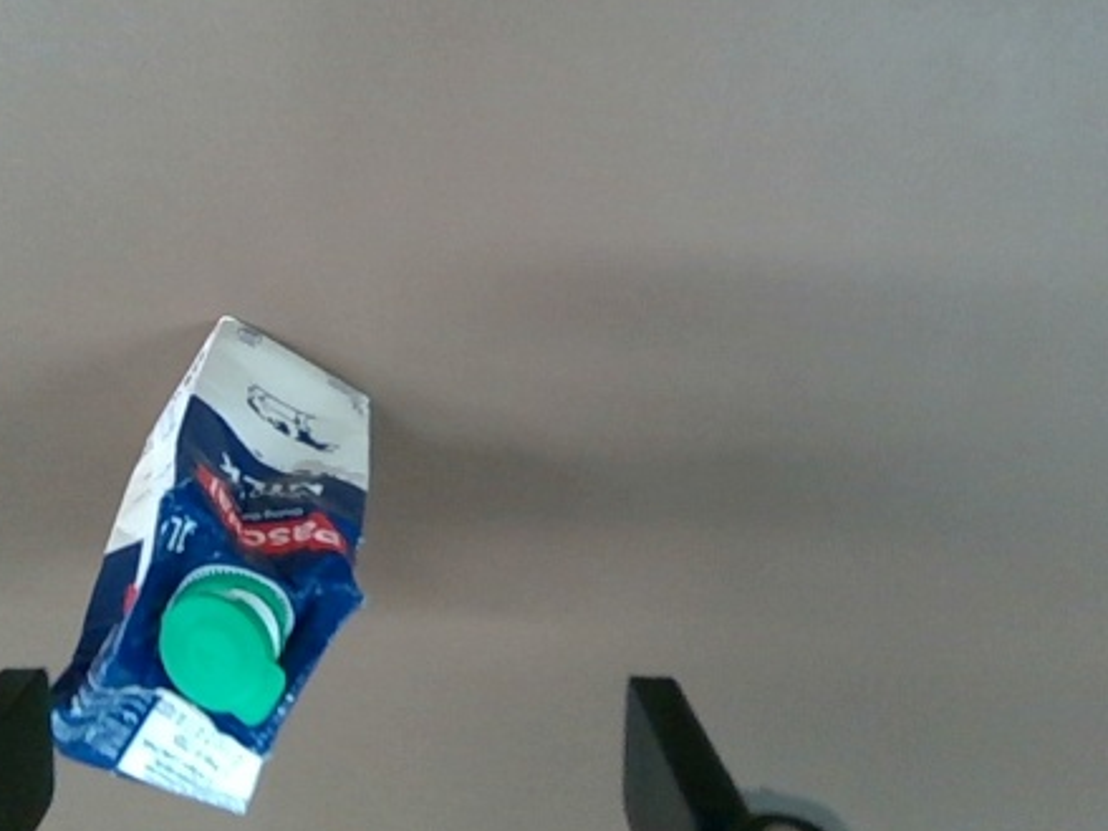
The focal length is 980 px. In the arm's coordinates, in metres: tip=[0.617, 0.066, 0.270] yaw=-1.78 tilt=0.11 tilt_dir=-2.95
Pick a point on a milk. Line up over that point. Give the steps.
Milk: pixel (215, 579)
Where the gripper would land: (354, 346)
Offset right in the picture ≈ -0.035 m
Offset up in the picture ≈ -0.019 m
Picture right, in the arm's axes = (cos(yaw), sin(yaw)) = (cos(-1.78), sin(-1.78)) = (-0.208, -0.978)
Picture up, in the arm's axes = (-sin(yaw), cos(yaw)) = (0.978, -0.208)
Move = offset right × picture right + offset up × picture up = -0.035 × (-0.208, -0.978) + (-0.019) × (0.978, -0.208) = (-0.011, 0.038) m
New position = tip + move = (0.617, 0.066) + (-0.011, 0.038) = (0.606, 0.104) m
Distance to move = √((-0.011)² + 0.038²) = 0.040 m
Lined up before moving (within 0.02 m)? 0.040 ≥ 0.02, so no
